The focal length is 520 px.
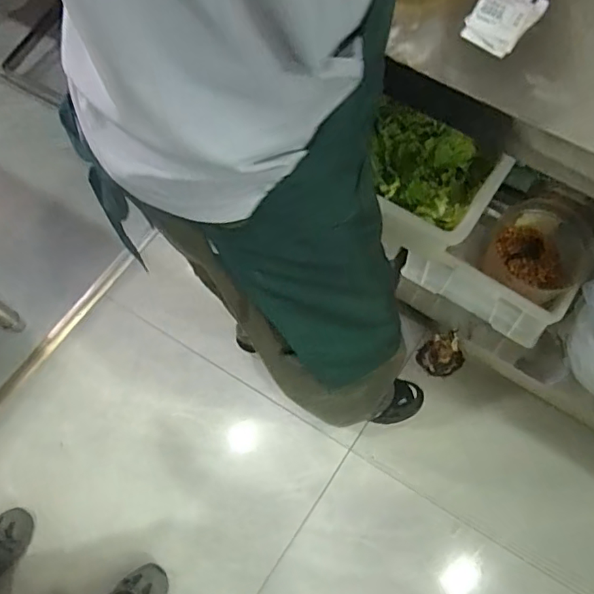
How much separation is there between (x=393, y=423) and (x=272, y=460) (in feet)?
0.975

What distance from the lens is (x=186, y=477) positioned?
1176mm

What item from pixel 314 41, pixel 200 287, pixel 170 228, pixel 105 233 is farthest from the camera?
pixel 105 233

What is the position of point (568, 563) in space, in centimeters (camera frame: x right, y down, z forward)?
(59.1, 57.8, 102.5)

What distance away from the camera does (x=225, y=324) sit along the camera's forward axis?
1.344 metres

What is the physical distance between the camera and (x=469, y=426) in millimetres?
1147

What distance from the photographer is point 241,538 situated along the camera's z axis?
111.2 centimetres

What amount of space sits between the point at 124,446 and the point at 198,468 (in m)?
0.196

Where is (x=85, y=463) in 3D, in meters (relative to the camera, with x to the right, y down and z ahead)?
(-0.506, 0.401, 1.217)

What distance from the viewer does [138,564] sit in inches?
43.23

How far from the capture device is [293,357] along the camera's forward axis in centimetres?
70.9

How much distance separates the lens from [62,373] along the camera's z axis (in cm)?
134.4

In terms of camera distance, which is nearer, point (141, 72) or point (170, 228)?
point (141, 72)

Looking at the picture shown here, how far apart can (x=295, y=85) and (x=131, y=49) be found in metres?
0.112

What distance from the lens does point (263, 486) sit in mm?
1139

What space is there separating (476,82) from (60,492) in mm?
1175

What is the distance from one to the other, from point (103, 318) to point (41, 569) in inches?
24.57

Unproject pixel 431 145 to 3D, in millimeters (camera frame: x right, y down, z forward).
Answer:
(263, -285, 1054)

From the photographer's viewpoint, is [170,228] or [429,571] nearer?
[170,228]

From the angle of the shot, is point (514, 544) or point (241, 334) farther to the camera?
point (241, 334)

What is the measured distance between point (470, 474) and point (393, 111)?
789 mm

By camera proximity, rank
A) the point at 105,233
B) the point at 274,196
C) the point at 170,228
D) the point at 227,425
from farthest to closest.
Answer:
the point at 105,233 > the point at 227,425 > the point at 170,228 > the point at 274,196

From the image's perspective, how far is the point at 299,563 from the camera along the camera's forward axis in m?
1.085
